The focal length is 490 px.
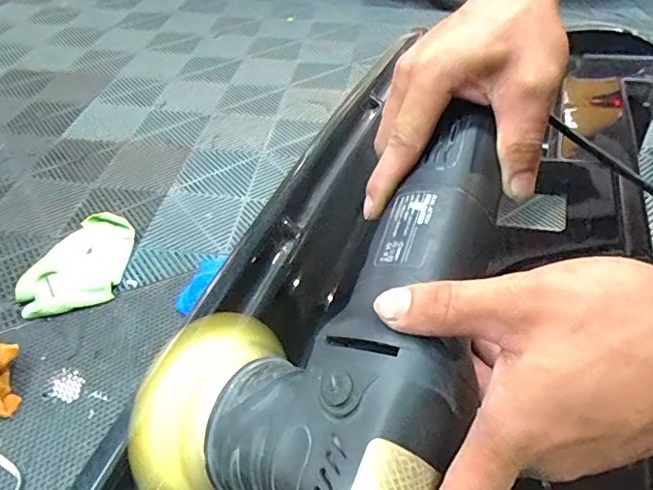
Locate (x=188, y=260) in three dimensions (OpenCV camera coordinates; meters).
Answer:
(-0.290, 0.032, 1.023)

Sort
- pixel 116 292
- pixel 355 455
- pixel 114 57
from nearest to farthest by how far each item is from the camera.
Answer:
pixel 355 455
pixel 116 292
pixel 114 57

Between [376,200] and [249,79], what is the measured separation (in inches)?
54.92

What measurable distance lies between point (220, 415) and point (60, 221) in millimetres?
1018

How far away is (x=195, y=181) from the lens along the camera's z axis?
3.955ft

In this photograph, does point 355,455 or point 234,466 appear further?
point 234,466

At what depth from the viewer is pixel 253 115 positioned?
4.645ft

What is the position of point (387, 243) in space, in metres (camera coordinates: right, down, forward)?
(0.032, -0.001, 0.262)

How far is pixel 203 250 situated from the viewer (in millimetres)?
1041

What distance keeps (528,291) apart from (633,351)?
1.50 inches

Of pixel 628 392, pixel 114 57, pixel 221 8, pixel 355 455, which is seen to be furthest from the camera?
pixel 221 8

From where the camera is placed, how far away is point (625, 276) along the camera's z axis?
0.604 ft

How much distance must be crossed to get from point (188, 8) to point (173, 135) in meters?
0.81

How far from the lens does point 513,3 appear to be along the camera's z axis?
0.27m

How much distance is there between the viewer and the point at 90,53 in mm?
1636

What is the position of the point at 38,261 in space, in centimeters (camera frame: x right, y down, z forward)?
(-58.6, 3.4, 97.8)

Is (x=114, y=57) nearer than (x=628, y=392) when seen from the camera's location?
No

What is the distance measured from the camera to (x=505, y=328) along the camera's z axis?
0.20 metres

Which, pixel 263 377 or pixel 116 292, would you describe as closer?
pixel 263 377

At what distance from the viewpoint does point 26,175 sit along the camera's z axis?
1.19 metres

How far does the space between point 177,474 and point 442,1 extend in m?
2.18

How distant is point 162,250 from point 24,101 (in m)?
0.83

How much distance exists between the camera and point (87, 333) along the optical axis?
0.88m
